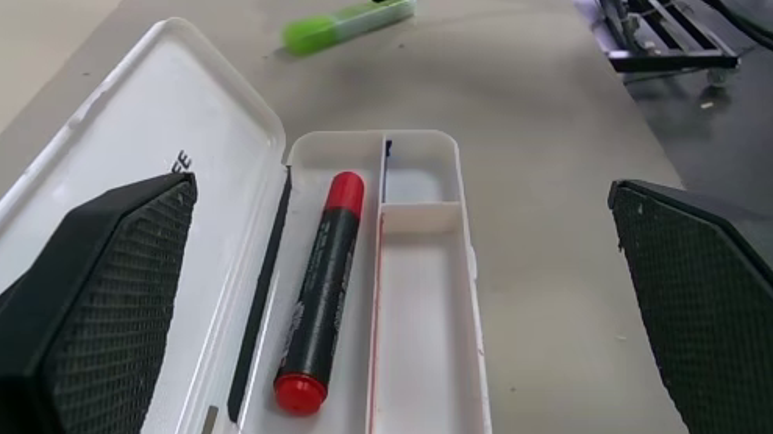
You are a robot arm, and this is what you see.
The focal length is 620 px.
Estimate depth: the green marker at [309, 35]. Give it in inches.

17.5in.

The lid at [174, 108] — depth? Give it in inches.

10.9in.

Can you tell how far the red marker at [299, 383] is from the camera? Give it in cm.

21.4cm.

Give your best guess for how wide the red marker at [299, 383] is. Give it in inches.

0.7in.

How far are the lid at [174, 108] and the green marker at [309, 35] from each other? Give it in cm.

18.7cm.

